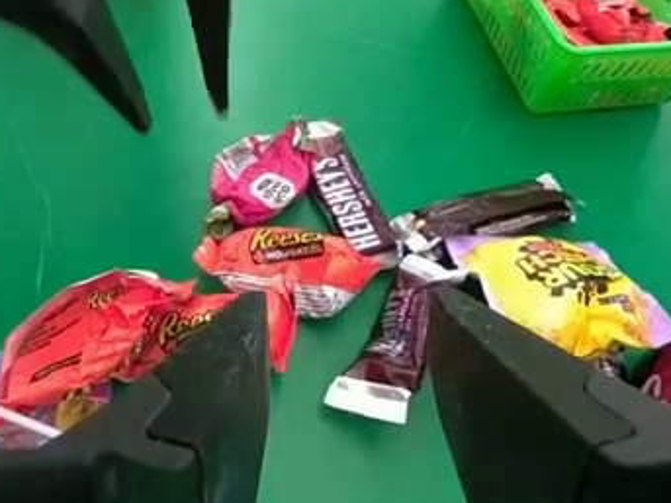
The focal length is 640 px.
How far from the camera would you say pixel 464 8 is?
0.398m

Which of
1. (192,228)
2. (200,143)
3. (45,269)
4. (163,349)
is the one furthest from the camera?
(200,143)

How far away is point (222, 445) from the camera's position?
7.0cm

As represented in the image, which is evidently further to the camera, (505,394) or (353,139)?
(353,139)

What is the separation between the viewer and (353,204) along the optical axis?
287 millimetres

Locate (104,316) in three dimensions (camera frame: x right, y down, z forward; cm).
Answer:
(-7.8, 2.2, 20.8)

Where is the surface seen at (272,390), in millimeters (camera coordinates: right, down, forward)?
(-25, 53, 245)

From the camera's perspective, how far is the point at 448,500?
23.5cm

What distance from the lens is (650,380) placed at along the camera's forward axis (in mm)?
247

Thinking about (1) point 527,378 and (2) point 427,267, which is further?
(2) point 427,267

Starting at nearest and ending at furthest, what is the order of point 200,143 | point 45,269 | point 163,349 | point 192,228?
point 163,349, point 45,269, point 192,228, point 200,143

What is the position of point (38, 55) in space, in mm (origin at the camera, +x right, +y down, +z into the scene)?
(-160, -105, 322)

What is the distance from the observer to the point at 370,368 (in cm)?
23.9

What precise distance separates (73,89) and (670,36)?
1.034 ft

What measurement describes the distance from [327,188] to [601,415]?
0.228 meters

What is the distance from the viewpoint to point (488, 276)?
0.256 m

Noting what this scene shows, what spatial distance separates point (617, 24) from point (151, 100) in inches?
9.56

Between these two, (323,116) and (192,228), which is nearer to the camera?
(192,228)

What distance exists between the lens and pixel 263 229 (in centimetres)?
26.3

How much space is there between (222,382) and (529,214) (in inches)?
9.72

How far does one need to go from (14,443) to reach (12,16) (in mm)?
132

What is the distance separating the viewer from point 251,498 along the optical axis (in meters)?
0.091

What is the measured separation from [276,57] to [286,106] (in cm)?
3.9
